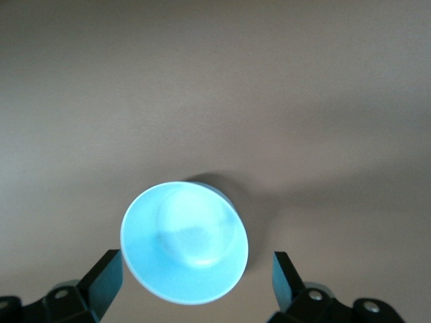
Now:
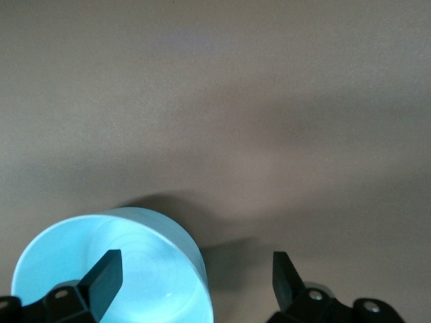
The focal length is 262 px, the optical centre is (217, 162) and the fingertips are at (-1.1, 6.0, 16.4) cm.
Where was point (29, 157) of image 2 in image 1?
[119, 151]
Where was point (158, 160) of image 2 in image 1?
[207, 149]
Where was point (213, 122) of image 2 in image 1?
[244, 123]
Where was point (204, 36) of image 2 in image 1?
[236, 66]
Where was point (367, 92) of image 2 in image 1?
[365, 98]
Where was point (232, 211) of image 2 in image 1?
[261, 185]
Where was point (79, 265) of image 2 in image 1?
[153, 225]
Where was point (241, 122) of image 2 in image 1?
[263, 122]
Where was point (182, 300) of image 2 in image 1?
[223, 247]
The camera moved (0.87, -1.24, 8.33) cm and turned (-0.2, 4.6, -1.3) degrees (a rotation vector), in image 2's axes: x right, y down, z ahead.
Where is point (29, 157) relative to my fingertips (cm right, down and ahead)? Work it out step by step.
Match in image 1: (119, 151)
Lens distortion: small
With the camera's turn undone = (119, 151) rotated by (0.2, -4.6, 1.3) degrees = (95, 147)
Parallax in x = 95 - 29 = 66 px
Pixels from centre = 95 - 217 = -122 px
Depth = (focal length * move right - pixels from centre * move ahead) / parallax = (262 * 0.87 - (-122) * 8.33) / 66 = (227.94 - (-1016.26)) / 66 = 1244.2 / 66 = 18.9 cm
Right of the camera ~ -13.7 cm
Down from the camera ~ -0.3 cm
Offset = (right, down, depth) - fingertips = (-13.7, -0.3, 18.9) - (-1.1, 6.0, 16.4) = (-12.6, -6.3, 2.5) cm
Between the fingers? no
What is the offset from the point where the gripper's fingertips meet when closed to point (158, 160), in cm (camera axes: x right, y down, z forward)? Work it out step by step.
Match in image 1: (207, 149)
Lens distortion: small
With the camera's turn undone = (207, 149) rotated by (0.2, -4.6, 1.3) degrees = (186, 148)
Parallax in x = 186 - 158 = 28 px
Pixels from centre = 186 - 217 = -31 px
Depth = (focal length * move right - pixels from centre * move ahead) / parallax = (262 * 0.87 - (-31) * 8.33) / 28 = (227.94 - (-258.23)) / 28 = 486.17 / 28 = 17.4 cm
Right of the camera = (x - centre x) * depth / focal length = (158 - 217) * 17.4 / 262 = -3.9 cm
Down from the camera = (y - centre y) * depth / focal length = (160 - 162) * 17.4 / 262 = -0.1 cm
Offset = (right, down, depth) - fingertips = (-3.9, -0.1, 17.4) - (-1.1, 6.0, 16.4) = (-2.8, -6.1, 1.0) cm
Between the fingers? no
